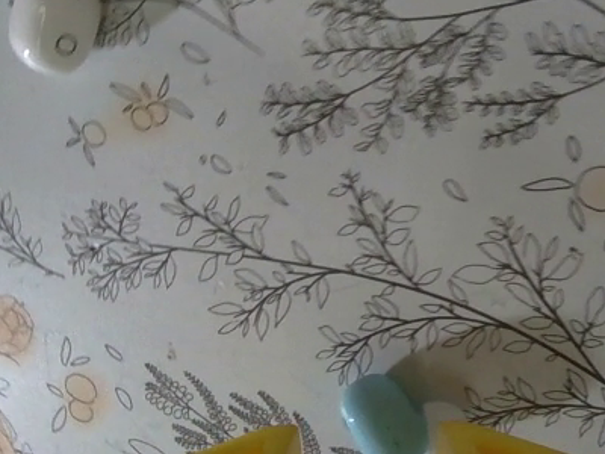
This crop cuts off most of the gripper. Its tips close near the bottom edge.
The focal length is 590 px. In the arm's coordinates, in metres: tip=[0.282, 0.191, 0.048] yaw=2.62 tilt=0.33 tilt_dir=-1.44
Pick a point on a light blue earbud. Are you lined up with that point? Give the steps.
Light blue earbud: pixel (383, 422)
Going straight down, the gripper lands at: (400, 359)
Offset right in the picture ≈ -0.002 m
Offset up in the picture ≈ -0.010 m
Picture right, in the arm's axes = (cos(yaw), sin(yaw)) = (cos(2.62), sin(2.62)) = (-0.867, 0.498)
Picture up, in the arm's axes = (-sin(yaw), cos(yaw)) = (-0.498, -0.867)
Move = offset right * picture right + offset up * picture up = -0.002 * (-0.867, 0.498) + (-0.010) * (-0.498, -0.867) = (0.007, 0.008) m
Goal = tip + move = (0.282, 0.191) + (0.007, 0.008) = (0.289, 0.199) m
Length of the move = sqrt(0.007^2 + 0.008^2) = 0.011 m
Lined up (within 0.02 m)? 0.011 < 0.02, so yes
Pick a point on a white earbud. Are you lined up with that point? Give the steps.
White earbud: pixel (52, 8)
Going straight down, the gripper lands at: (400, 359)
Offset right in the picture ≈ -0.066 m
Offset up in the picture ≈ 0.074 m
Picture right, in the arm's axes = (cos(yaw), sin(yaw)) = (cos(2.62), sin(2.62)) = (-0.867, 0.498)
Picture up, in the arm's axes = (-sin(yaw), cos(yaw)) = (-0.498, -0.867)
Move = offset right * picture right + offset up * picture up = -0.066 * (-0.867, 0.498) + 0.074 * (-0.498, -0.867) = (0.020, -0.097) m
Goal = tip + move = (0.282, 0.191) + (0.020, -0.097) = (0.302, 0.094) m
Length of the move = sqrt(0.020^2 + (-0.097)^2) = 0.099 m
Lined up (within 0.02 m)? 0.099 >= 0.02, so no
